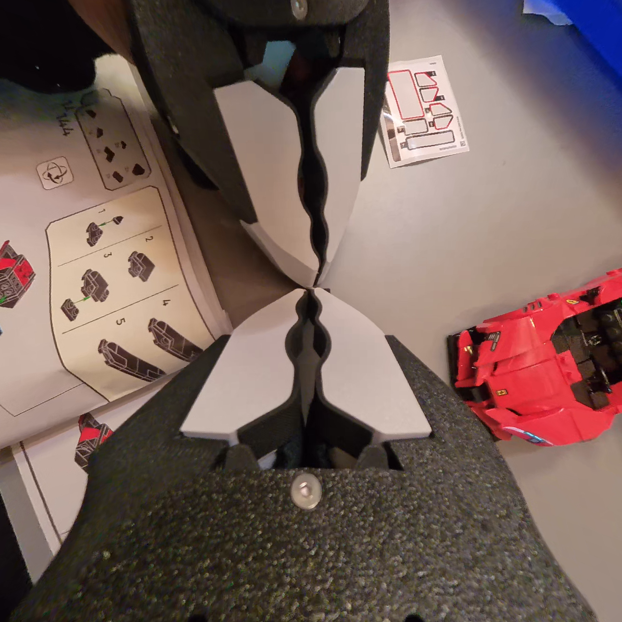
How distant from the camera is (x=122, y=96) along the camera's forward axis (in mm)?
153

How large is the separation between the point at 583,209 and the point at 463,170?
80 millimetres

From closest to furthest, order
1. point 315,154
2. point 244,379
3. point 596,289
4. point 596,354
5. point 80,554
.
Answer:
1. point 80,554
2. point 244,379
3. point 315,154
4. point 596,289
5. point 596,354

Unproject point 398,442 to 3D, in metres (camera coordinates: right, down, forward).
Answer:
(0.021, 0.032, 0.063)

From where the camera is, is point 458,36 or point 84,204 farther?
point 458,36

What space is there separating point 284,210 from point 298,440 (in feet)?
0.391

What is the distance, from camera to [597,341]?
0.150 metres

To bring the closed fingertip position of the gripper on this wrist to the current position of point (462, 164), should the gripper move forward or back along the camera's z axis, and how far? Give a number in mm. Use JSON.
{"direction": "forward", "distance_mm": 19}

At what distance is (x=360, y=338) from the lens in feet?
0.312

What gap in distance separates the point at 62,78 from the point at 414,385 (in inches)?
8.27

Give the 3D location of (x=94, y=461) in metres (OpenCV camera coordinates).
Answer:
(-0.111, 0.078, 0.134)

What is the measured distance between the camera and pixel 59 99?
14.9 centimetres

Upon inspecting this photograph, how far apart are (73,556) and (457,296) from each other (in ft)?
0.586

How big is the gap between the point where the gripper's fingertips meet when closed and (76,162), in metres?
0.148

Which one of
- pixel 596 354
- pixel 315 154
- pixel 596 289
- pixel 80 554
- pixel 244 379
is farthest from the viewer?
pixel 596 354

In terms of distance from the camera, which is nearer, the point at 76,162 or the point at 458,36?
the point at 76,162

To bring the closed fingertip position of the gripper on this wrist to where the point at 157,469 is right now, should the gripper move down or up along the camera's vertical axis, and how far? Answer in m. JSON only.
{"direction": "down", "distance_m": 0.043}

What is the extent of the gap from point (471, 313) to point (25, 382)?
0.226 m

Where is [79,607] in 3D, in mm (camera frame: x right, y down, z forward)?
(-33, 42, 37)

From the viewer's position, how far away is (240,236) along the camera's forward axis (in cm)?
15.3

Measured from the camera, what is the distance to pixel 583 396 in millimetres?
132

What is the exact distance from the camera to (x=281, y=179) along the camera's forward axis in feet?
0.323

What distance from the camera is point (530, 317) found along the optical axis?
0.130 m

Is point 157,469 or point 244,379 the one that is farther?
point 244,379

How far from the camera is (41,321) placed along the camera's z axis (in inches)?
4.62

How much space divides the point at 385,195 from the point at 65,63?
0.170m

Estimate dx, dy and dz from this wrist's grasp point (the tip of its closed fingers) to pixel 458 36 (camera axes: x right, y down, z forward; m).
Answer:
(0.097, -0.170, 0.025)
